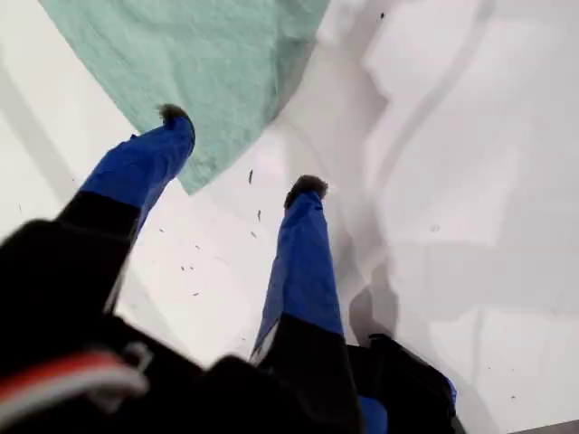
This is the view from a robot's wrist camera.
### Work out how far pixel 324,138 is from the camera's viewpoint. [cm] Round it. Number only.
30

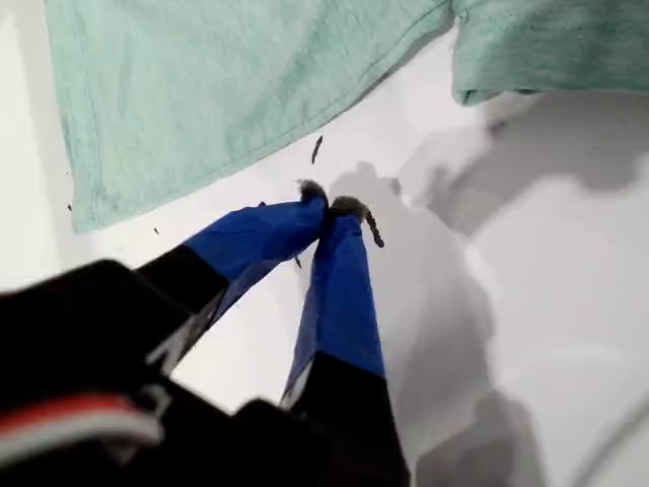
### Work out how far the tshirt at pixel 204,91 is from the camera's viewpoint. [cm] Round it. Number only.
24

